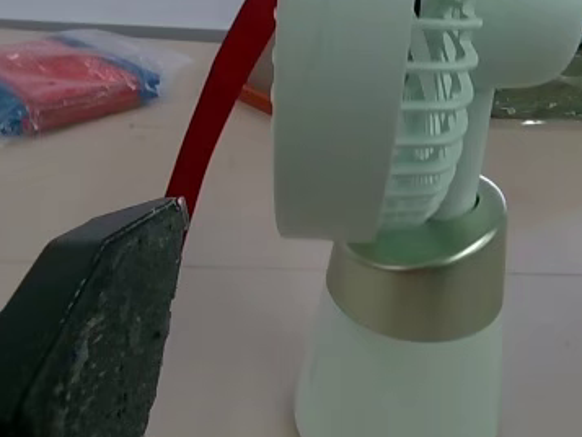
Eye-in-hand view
How far back from the lens is pixel (297, 207)?
Its depth is about 5.3 inches.

From this vantage point, how far off is pixel (344, 230)?
Depth: 5.6 inches.

quick q: pixel (134, 302) under 2 inches from the cam?
No.

From where the camera sits, does pixel (54, 307) lie nearer than pixel (356, 77)?
Yes.

Judging from the image, how far is pixel (134, 302) from pixel (434, 12)?
About 2.9 inches, straight-line.

